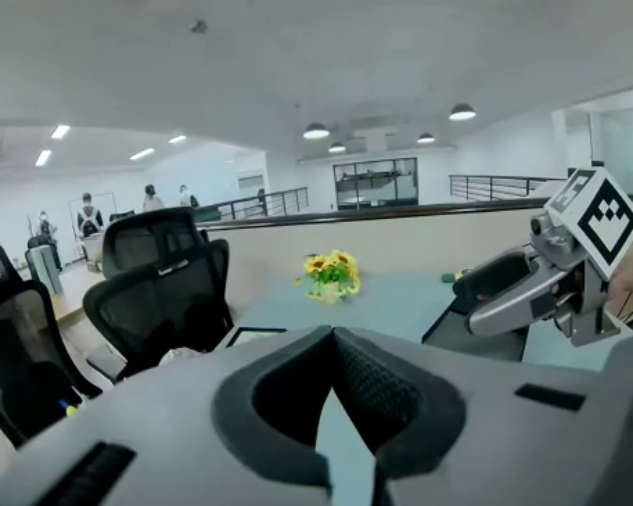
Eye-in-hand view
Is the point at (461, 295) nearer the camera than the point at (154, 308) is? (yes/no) yes
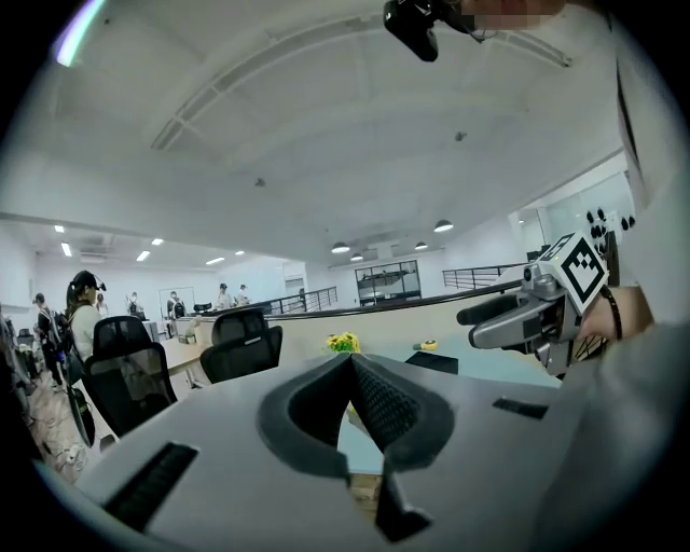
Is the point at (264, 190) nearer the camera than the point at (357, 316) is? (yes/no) no
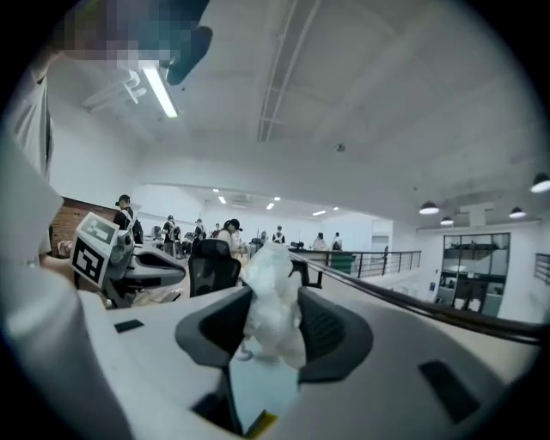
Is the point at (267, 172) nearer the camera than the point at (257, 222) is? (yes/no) yes
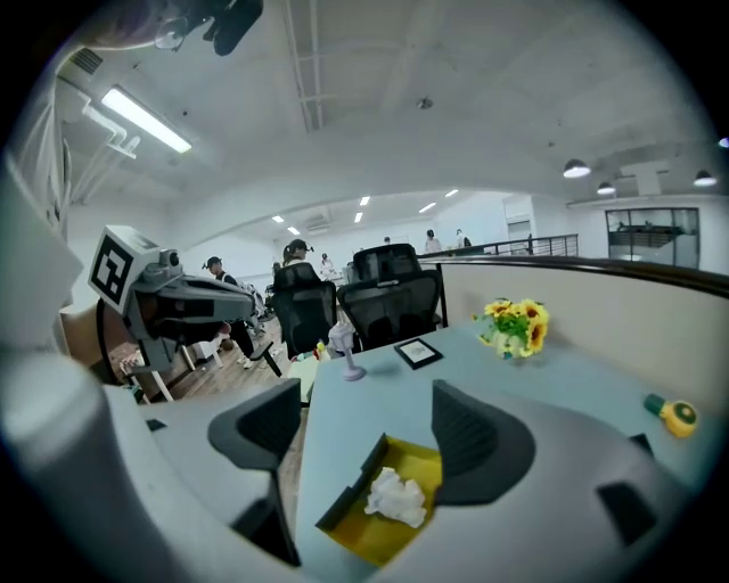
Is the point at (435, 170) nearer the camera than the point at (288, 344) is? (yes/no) no
